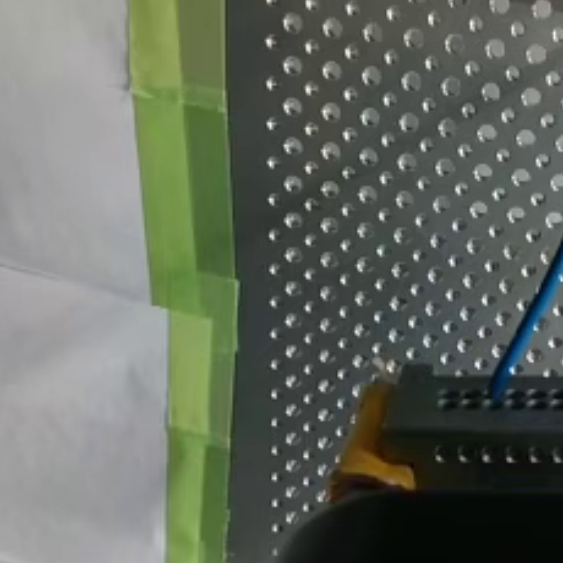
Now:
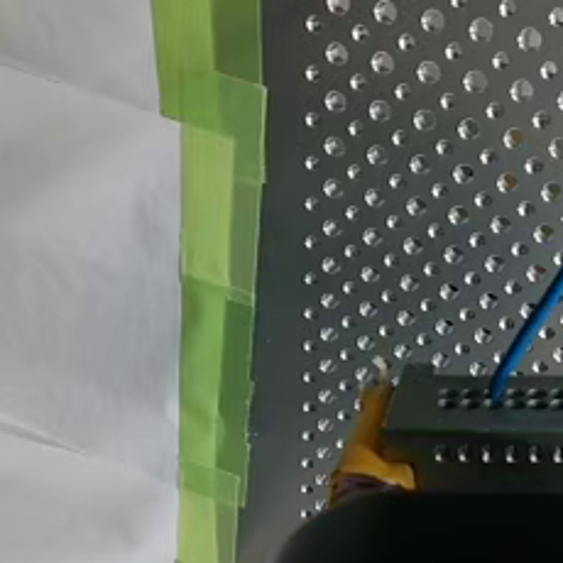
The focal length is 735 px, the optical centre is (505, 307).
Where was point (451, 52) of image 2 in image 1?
[383, 250]
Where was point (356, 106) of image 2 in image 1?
[310, 290]
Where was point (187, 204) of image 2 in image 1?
[172, 369]
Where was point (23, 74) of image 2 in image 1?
[33, 275]
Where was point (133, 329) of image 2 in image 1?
[122, 472]
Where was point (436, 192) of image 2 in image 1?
[377, 350]
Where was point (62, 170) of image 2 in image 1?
[64, 347]
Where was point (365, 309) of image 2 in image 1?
[323, 444]
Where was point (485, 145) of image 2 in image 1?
[413, 315]
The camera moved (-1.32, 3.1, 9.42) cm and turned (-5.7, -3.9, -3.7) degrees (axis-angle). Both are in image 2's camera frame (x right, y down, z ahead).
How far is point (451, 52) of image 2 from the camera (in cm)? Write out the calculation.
In image 1: (383, 250)
Lens distortion: small
Corrected for the turn = (383, 250) rotated by (5.7, 3.9, 3.7) degrees = (439, 170)
Disparity in y = 170 − 52 = 118 px
Pixels from centre = 170 − 307 = -137 px
Depth = (focal length × move down − pixels from centre × move ahead) ÷ disparity = (735 × 3.1 − (-137) × 9.42) ÷ 118 = (2278.5 − (-1290.54)) ÷ 118 = 3569.04 ÷ 118 = 30.2 cm
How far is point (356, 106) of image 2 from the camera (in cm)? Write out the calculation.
In image 1: (310, 290)
Lens distortion: small
Corrected for the turn = (310, 290) rotated by (5.7, 3.9, 3.7) degrees = (365, 206)
Disparity in y = 206 − 106 = 100 px
Pixels from centre = 206 − 307 = -101 px
Depth = (focal length × move down − pixels from centre × move ahead) ÷ disparity = (735 × 3.1 − (-101) × 9.42) ÷ 100 = (2278.5 − (-951.42)) ÷ 100 = 3229.92 ÷ 100 = 32.3 cm
